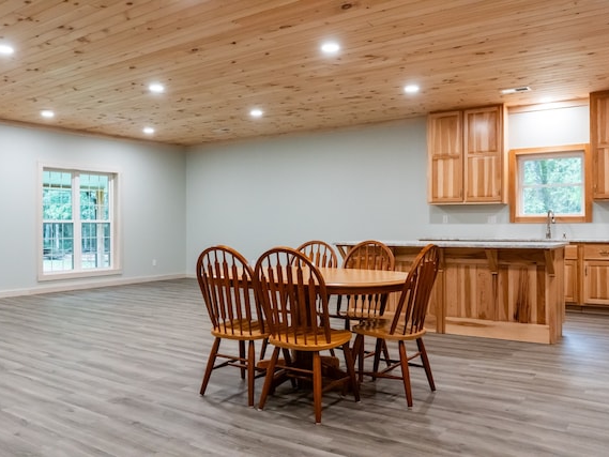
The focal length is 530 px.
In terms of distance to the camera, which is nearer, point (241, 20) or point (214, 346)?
point (214, 346)

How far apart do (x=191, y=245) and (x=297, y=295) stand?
301 inches

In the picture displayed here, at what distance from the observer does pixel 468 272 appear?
4.88 metres

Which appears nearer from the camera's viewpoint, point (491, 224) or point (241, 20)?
point (241, 20)

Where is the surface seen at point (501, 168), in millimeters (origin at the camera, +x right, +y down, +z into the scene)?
(2499, -761, 6769)

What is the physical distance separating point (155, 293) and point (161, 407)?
200 inches

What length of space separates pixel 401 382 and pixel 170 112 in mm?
5144

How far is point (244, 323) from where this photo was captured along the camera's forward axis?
3.25m

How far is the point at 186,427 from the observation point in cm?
266

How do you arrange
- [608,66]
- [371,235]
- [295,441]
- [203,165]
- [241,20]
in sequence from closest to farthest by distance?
1. [295,441]
2. [241,20]
3. [608,66]
4. [371,235]
5. [203,165]

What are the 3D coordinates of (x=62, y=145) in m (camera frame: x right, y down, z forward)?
(-3.80, -1.31, 8.26)

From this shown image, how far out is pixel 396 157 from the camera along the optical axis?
7897 mm

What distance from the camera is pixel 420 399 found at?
307 centimetres

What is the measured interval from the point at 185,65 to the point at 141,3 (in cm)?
141

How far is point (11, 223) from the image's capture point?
300 inches

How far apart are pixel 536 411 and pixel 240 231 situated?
23.7 feet

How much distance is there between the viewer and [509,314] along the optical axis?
470 cm

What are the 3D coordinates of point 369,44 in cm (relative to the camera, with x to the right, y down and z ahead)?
(54, -152, 440)

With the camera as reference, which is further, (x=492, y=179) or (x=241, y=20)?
(x=492, y=179)

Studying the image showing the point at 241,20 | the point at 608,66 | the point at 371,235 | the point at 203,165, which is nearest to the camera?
the point at 241,20

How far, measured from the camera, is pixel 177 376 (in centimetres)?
357

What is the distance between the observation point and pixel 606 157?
6246 millimetres

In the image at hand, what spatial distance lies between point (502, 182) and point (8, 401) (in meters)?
5.87
